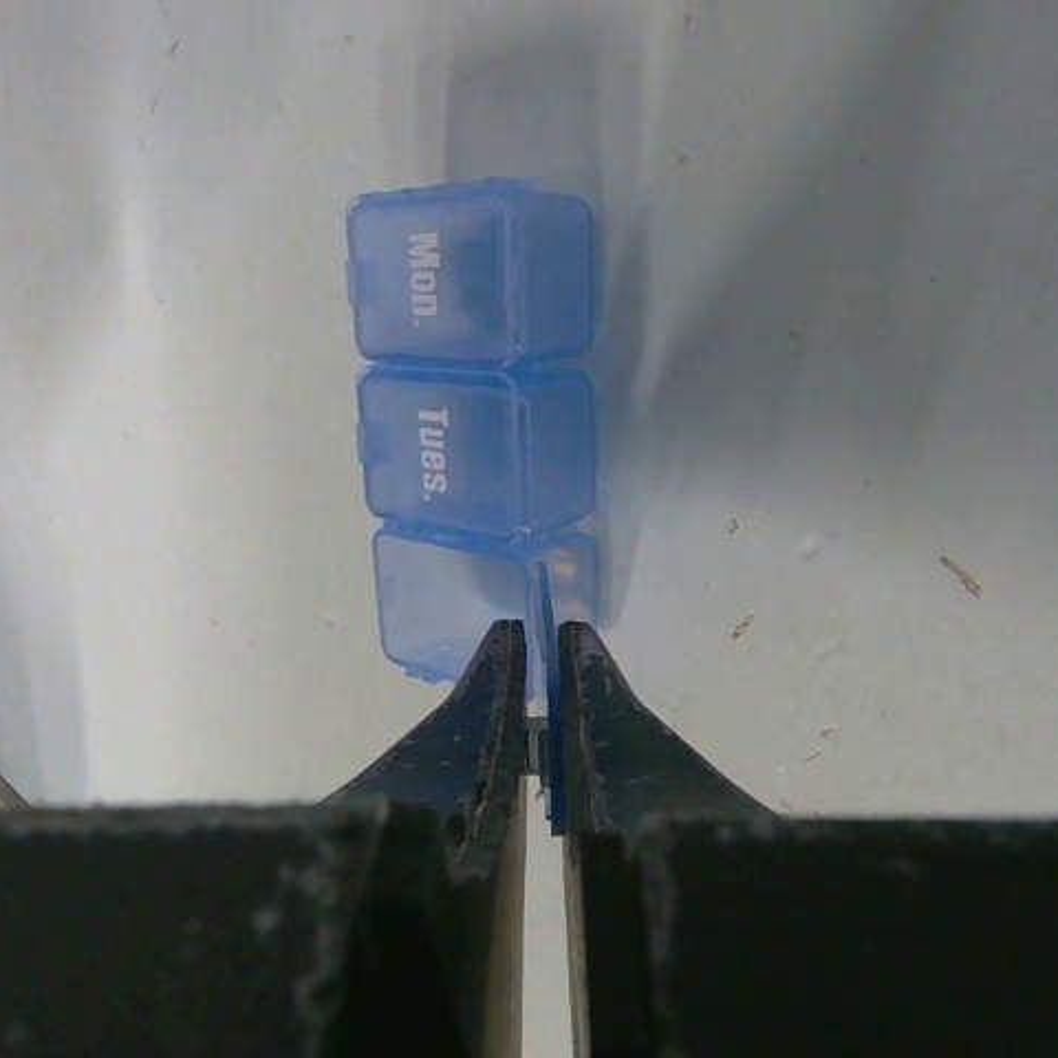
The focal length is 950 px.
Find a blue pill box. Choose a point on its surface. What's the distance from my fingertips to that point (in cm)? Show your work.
Where the fingertips would meet: pixel (546, 642), depth ≈ 14.9 cm
Blue pill box: pixel (468, 252), depth ≈ 15.1 cm
Ahead = object depth - fingertip depth = 15.1 - 14.9 = 0.2 cm
Right of the fingertips ≈ -1.3 cm
Down from the fingertips ≈ -6.2 cm
Distance = sqrt(ahead^2 + right^2 + down^2) = sqrt(0.2^2 + (-1.3)^2 + (-6.2)^2) = 6.3 cm
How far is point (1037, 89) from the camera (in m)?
0.12
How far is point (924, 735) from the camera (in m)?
0.14
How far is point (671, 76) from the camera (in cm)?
14.5
